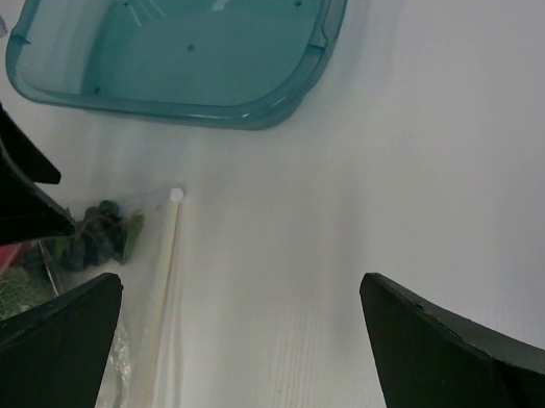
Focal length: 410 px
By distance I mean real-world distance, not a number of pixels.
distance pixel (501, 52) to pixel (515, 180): 12.7 cm.
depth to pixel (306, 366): 35.8 cm.
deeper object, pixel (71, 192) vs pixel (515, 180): Pixel (71, 192).
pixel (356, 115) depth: 41.6 cm.
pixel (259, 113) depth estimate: 35.5 cm.
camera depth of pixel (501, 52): 39.9 cm.
